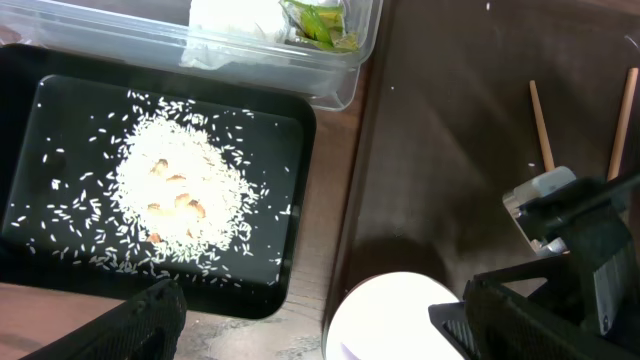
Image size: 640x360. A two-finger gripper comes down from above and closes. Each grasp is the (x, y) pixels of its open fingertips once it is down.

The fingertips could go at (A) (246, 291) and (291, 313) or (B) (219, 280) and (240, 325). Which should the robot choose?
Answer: B

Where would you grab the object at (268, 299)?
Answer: [[235, 324], [255, 285]]

